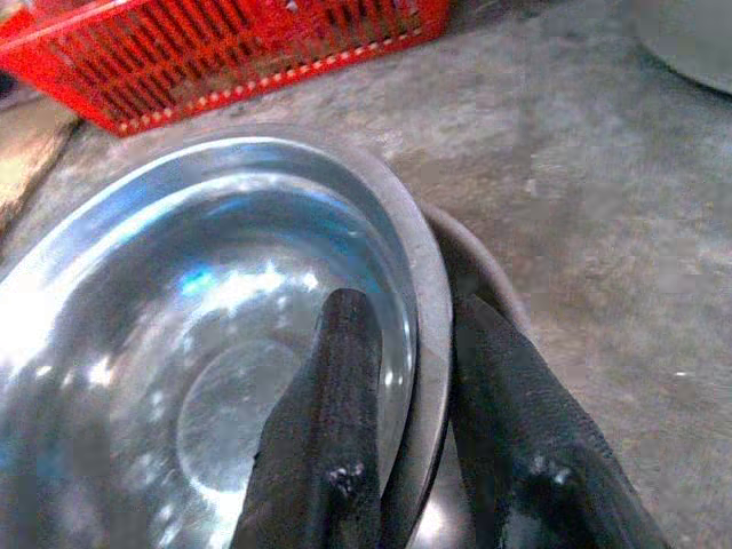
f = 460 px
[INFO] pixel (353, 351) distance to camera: 7.3 centimeters
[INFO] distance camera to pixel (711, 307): 13.8 centimeters
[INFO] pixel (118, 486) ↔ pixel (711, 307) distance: 19.2 centimeters
